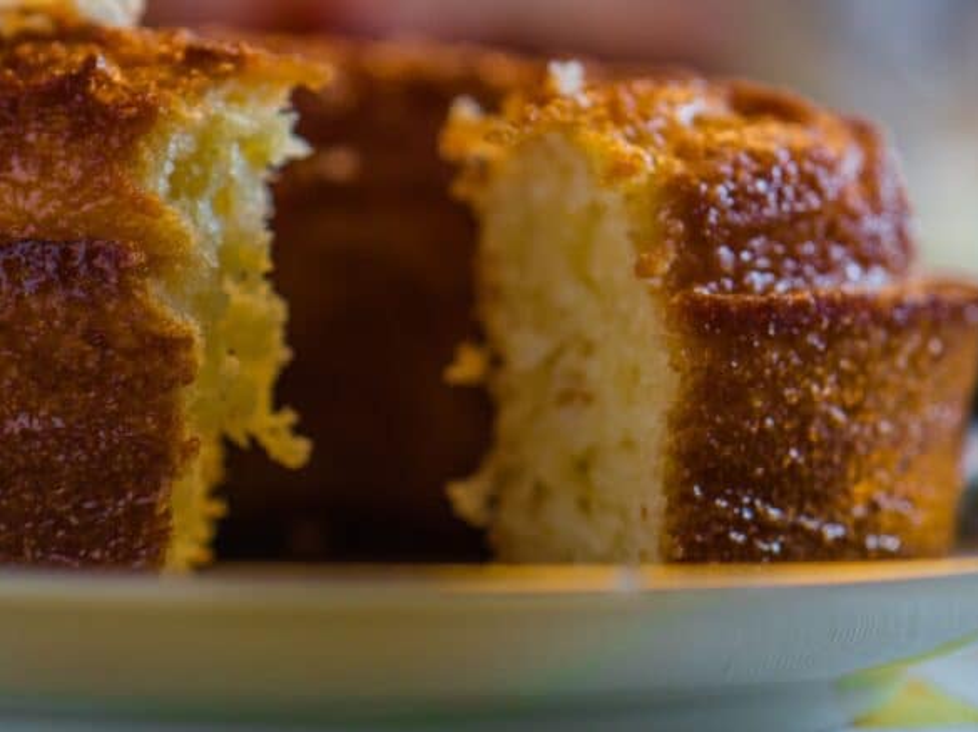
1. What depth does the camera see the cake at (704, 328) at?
roughly 33.4 centimetres
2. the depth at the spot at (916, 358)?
roughly 36.3 centimetres
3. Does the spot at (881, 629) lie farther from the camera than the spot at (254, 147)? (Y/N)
N
